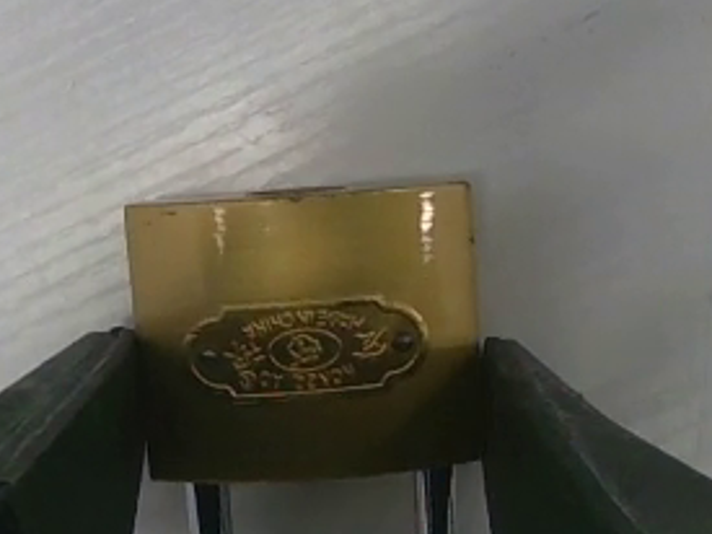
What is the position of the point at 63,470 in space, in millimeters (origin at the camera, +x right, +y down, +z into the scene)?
(-31, 22, 108)

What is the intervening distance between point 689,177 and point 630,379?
31 mm

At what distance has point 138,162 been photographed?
0.153 metres

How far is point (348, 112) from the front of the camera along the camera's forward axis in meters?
0.151

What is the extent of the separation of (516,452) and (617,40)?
0.065 m

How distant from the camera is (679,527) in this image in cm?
8.0

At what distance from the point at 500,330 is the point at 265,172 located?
4.3cm

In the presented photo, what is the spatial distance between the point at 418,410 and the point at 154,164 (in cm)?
5.4

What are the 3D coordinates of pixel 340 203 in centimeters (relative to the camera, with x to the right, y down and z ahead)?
(-0.2, -0.9, 13.8)

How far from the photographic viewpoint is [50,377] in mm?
120

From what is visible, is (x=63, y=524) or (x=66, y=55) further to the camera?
(x=66, y=55)

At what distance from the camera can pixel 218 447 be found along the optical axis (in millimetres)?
143

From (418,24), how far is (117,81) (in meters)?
0.046

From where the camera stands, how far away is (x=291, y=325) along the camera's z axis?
0.457 feet

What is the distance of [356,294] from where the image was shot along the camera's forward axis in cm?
13.9

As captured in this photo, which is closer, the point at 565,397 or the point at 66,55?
the point at 565,397

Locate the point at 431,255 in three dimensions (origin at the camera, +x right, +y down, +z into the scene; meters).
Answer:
(0.010, -0.002, 0.140)

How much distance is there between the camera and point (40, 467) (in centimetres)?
10.1

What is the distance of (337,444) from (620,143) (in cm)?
6.0

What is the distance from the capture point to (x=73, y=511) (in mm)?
114

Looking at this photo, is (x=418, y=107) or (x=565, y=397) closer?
(x=565, y=397)
